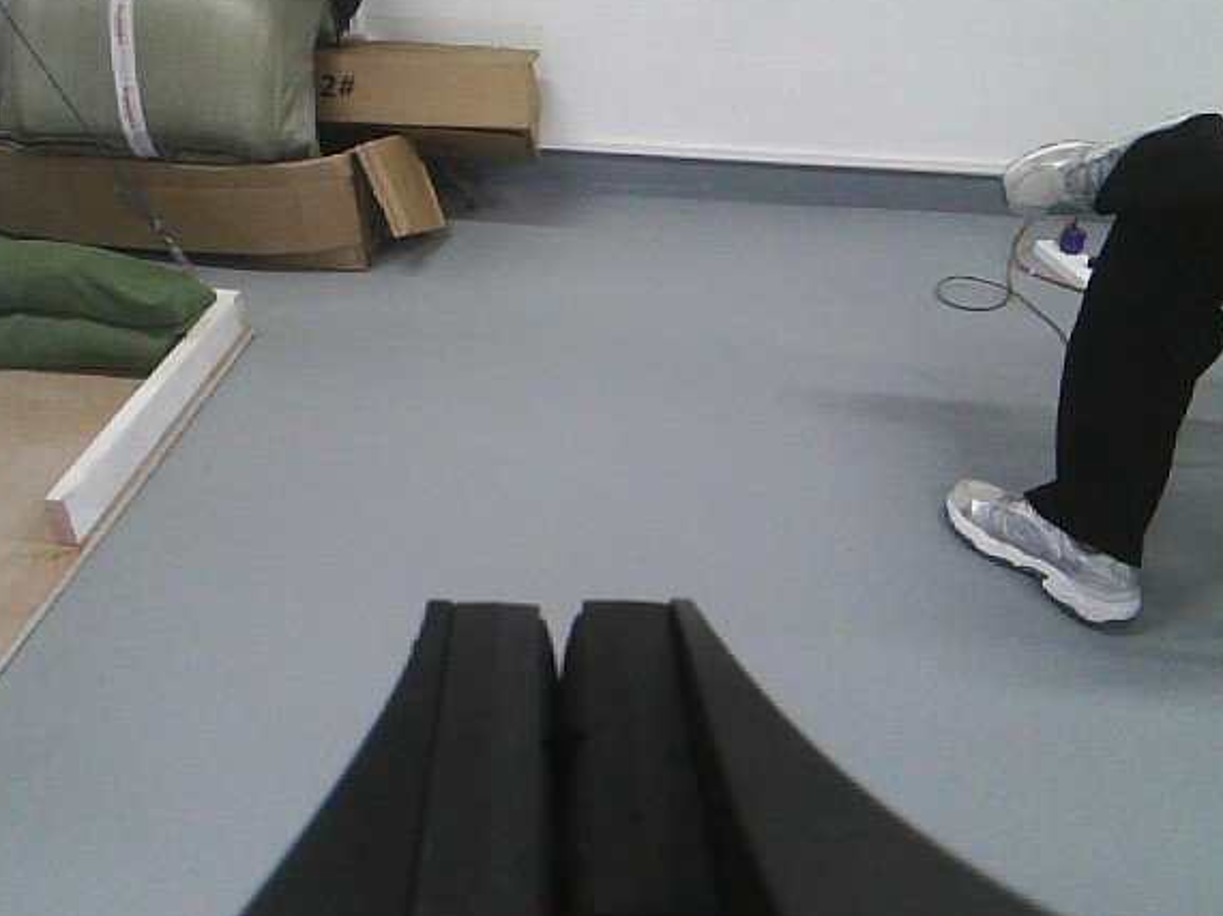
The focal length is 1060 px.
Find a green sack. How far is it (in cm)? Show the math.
Position in the image: (5, 275)
Endpoints: (61, 314), (68, 245)
Apparent size = sqrt((68 - 61)^2 + (314 - 245)^2) = 69 px
Actual size ≈ 12.4 cm
Depth = focal length * actual size / apparent size = 1060 * 12.4 / 69 = 190.5 cm
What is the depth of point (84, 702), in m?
1.29
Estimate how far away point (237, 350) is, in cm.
201.9
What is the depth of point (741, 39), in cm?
252.7
